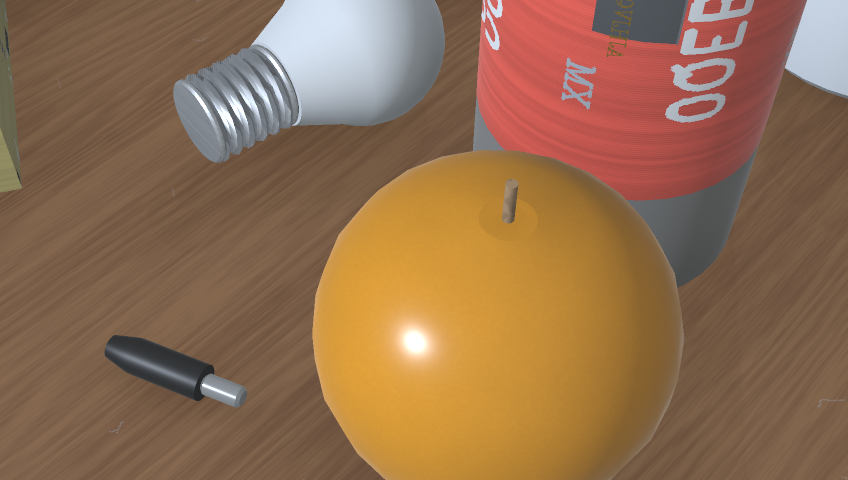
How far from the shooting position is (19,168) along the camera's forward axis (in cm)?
33.9

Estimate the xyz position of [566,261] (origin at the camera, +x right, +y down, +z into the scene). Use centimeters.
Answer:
(2.8, 0.4, 22.8)

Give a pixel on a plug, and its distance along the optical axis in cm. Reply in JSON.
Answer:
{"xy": [172, 370], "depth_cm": 28.7}

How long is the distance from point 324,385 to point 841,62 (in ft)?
0.654

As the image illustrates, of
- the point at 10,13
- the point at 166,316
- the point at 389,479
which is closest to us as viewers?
the point at 389,479

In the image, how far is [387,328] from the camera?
0.748 ft

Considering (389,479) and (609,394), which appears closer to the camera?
(609,394)

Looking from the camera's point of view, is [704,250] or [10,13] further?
[10,13]

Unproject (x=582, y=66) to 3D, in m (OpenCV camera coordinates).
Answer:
(0.035, -0.038, 0.257)

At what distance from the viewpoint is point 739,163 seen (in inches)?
11.39

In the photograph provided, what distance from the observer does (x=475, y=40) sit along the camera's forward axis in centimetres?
38.3

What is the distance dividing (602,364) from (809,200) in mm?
143

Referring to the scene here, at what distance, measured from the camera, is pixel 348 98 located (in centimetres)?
32.7

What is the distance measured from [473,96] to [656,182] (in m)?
0.100

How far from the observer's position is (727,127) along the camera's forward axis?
272 millimetres

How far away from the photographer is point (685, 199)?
0.941 feet

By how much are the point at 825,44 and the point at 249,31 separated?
0.182 m

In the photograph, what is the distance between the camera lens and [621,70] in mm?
254
